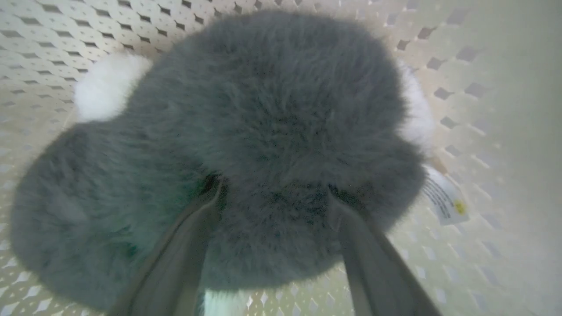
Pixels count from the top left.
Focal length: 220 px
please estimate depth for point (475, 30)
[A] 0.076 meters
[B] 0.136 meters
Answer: B
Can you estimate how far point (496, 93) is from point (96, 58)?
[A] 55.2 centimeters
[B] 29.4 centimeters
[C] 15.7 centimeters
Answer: B
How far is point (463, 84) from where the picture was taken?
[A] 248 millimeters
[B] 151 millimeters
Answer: B
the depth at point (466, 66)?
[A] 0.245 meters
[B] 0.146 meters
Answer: B
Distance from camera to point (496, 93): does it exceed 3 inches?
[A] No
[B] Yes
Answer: B
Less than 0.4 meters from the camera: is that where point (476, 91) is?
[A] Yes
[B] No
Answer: A
